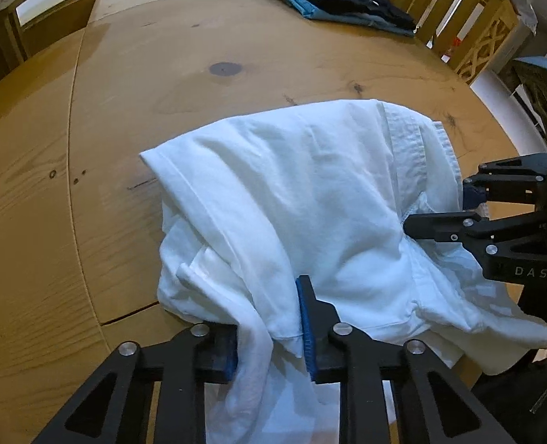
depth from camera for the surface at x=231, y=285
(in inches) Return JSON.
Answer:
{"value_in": 3.7}
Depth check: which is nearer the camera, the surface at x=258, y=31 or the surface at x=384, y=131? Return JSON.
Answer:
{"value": "surface at x=384, y=131"}
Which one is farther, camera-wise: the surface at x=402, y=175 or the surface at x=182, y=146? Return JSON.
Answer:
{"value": "surface at x=402, y=175"}
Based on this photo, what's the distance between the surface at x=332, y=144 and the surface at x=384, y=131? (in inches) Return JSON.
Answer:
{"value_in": 1.8}
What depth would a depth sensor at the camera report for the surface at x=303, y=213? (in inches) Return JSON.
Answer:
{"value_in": 4.8}
